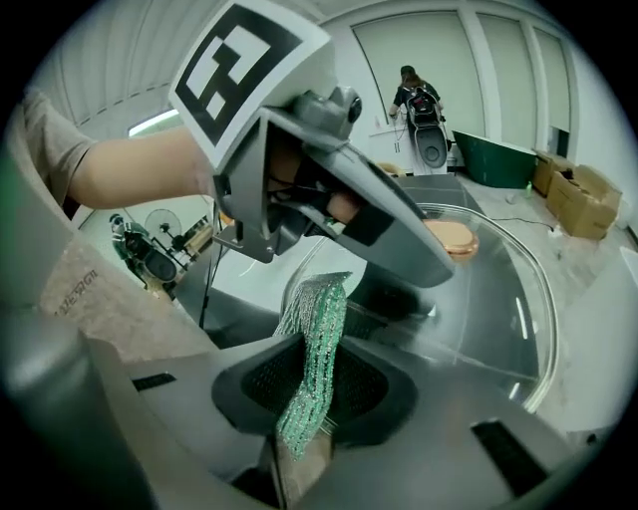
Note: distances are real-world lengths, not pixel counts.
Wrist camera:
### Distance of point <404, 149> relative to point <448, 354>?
235.6 centimetres

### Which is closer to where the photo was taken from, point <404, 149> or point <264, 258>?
point <264, 258>

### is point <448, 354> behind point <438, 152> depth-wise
no

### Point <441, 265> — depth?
8.7 centimetres

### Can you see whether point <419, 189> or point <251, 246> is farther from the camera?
point <419, 189>

